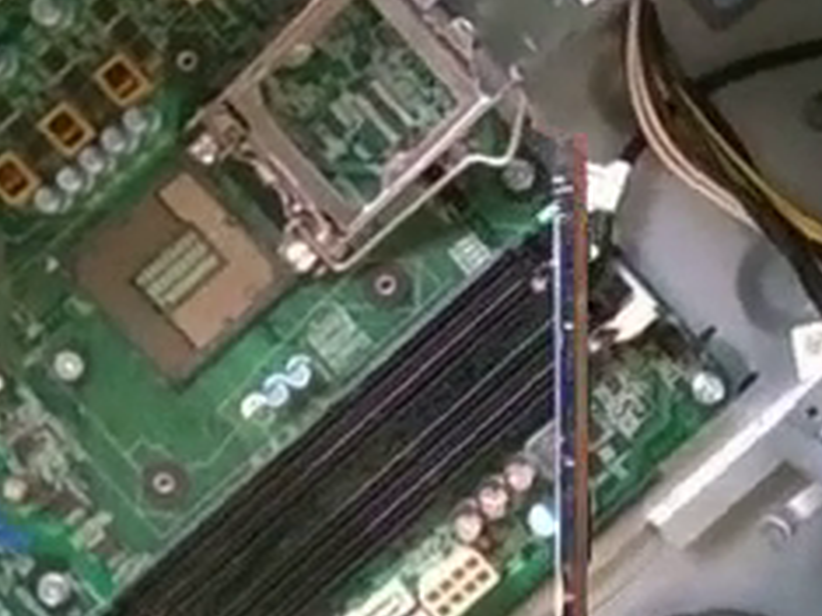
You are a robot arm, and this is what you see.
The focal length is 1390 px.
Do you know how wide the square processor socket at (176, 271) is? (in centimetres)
4 cm.

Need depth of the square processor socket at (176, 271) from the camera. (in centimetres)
35 cm.

